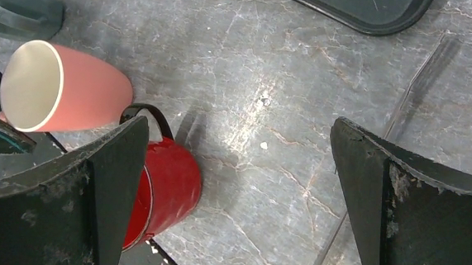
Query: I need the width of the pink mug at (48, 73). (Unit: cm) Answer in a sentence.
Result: To grasp the pink mug at (48, 73), the gripper must open about 7.6 cm.
